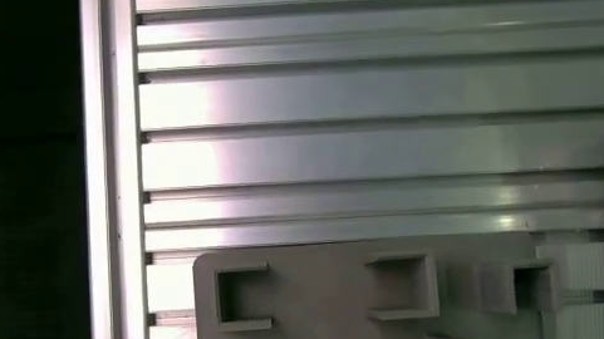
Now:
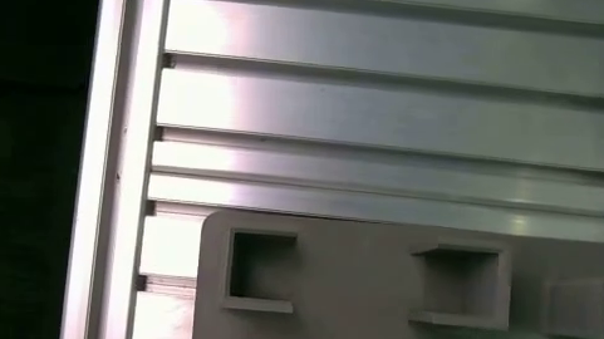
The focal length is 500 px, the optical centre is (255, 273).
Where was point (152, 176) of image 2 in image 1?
[147, 232]
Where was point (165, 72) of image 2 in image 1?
[144, 146]
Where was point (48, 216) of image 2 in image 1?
[53, 256]
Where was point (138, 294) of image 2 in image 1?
[150, 329]
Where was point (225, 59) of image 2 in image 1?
[193, 129]
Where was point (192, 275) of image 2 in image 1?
[191, 307]
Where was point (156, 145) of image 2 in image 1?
[146, 206]
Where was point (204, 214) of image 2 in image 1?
[194, 256]
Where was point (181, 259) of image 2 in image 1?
[181, 295]
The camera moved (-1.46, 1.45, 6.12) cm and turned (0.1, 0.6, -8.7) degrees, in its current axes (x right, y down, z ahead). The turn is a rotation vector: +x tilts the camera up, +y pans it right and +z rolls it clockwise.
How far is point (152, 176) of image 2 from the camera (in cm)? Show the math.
Match in image 1: (147, 232)
Lens distortion: small
Corrected for the turn = (147, 232) rotated by (-0.1, -0.6, 8.7) degrees = (149, 216)
Shift in y = 216 - 176 = 40 px
Pixels from centre = 216 - 273 = -57 px
Depth = (focal length * move down - pixels from centre * move ahead) / shift = (500 * 1.45 - (-57) * 6.12) / 40 = (725 - (-348.84)) / 40 = 1073.84 / 40 = 26.8 cm
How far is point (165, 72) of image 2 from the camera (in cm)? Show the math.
Match in image 1: (144, 146)
Lens distortion: small
Corrected for the turn = (144, 146) rotated by (-0.1, -0.6, 8.7) degrees = (159, 131)
Shift in y = 131 - 72 = 59 px
Pixels from centre = 131 - 273 = -142 px
Depth = (focal length * move down - pixels from centre * move ahead) / shift = (500 * 1.45 - (-142) * 6.12) / 59 = (725 - (-869.04)) / 59 = 1594.04 / 59 = 27.0 cm
